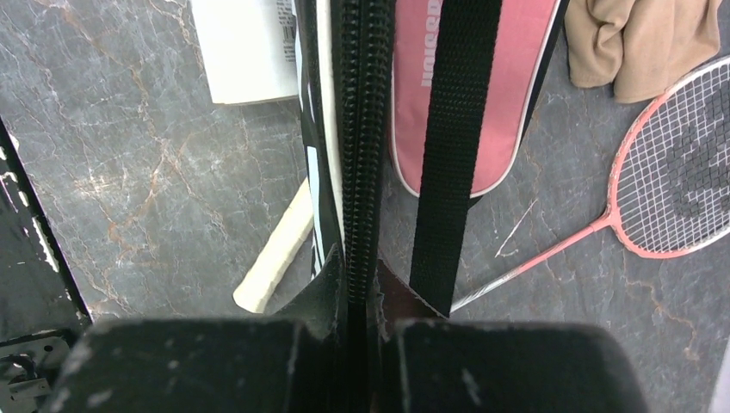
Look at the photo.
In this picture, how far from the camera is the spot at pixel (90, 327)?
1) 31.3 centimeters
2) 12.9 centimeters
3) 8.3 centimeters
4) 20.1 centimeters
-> 1
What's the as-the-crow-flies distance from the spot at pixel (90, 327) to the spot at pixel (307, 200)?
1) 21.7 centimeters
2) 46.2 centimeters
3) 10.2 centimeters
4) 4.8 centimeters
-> 1
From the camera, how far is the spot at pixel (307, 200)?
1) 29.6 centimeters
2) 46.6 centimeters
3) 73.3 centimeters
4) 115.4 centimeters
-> 1
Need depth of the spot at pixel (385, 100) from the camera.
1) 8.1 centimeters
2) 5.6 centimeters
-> 1
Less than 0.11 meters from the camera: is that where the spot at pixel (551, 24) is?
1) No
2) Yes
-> 1
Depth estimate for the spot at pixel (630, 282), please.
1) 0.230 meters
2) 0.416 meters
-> 2
